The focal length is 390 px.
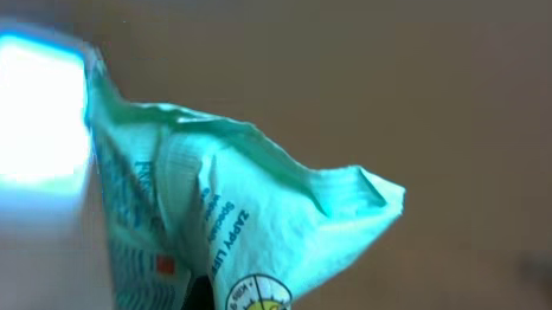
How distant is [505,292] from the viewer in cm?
60.9

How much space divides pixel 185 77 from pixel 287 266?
346 millimetres

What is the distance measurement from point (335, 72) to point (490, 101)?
0.152m

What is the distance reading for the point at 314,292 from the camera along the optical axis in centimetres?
41.7

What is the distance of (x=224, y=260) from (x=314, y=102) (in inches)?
13.48

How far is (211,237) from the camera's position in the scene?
7.4cm

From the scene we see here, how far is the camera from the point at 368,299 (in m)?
0.455

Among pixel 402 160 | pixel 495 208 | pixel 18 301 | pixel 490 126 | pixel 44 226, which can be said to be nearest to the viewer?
pixel 18 301

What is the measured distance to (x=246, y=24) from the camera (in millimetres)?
336

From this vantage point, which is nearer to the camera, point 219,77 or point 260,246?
point 260,246

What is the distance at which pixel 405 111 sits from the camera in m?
0.405

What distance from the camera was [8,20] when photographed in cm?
34.4

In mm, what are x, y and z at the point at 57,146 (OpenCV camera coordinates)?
(-163, -7, 272)

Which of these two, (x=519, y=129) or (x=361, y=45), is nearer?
(x=361, y=45)

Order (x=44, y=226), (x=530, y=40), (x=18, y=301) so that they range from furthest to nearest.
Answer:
(x=530, y=40) → (x=44, y=226) → (x=18, y=301)

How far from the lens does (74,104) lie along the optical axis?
0.282 m

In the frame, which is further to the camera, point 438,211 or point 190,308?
point 438,211

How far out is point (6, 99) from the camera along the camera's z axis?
0.255m

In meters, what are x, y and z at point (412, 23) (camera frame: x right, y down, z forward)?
(0.112, -0.109, 0.329)

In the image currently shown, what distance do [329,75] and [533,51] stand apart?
169mm

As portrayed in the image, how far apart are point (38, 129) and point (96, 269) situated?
122mm

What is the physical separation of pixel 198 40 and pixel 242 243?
31.2 centimetres

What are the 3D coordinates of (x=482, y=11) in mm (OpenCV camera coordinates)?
(163, -114, 320)
